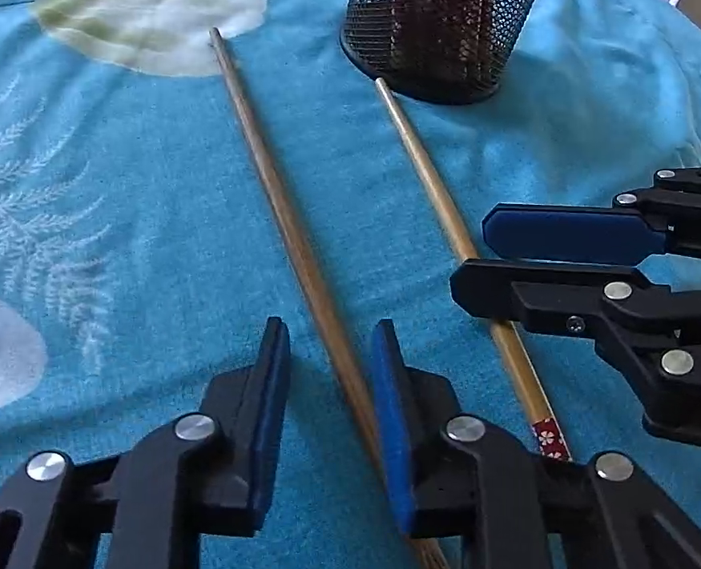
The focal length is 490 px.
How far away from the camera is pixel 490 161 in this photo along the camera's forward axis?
0.188 meters

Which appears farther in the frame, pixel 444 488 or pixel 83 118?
pixel 83 118

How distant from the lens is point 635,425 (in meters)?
0.140

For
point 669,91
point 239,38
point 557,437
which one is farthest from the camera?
point 669,91

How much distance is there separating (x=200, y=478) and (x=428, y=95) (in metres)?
0.177

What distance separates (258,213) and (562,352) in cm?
10.8

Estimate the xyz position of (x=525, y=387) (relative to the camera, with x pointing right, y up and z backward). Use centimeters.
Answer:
(5.1, -3.2, -13.8)

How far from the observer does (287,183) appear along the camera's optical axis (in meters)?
0.162

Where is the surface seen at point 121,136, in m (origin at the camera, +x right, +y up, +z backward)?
(-0.082, 0.051, -0.157)

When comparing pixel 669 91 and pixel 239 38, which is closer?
pixel 239 38

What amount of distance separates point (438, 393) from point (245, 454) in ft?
0.138

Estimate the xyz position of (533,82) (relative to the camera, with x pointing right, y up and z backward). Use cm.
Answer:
(9.6, 10.1, -22.6)

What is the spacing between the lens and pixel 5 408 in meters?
0.105

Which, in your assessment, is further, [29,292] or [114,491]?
[29,292]

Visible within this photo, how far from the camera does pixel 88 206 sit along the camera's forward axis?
141 mm

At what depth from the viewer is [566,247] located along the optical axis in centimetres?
14.8

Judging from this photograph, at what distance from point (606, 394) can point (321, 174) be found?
12.3cm

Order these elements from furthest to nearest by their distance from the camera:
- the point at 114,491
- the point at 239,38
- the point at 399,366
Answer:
1. the point at 239,38
2. the point at 399,366
3. the point at 114,491

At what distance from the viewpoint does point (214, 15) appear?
205 millimetres

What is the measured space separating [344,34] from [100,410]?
0.614ft

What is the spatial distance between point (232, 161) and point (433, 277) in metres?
0.078

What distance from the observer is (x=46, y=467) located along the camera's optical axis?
0.066 metres

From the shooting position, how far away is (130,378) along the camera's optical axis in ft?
0.391
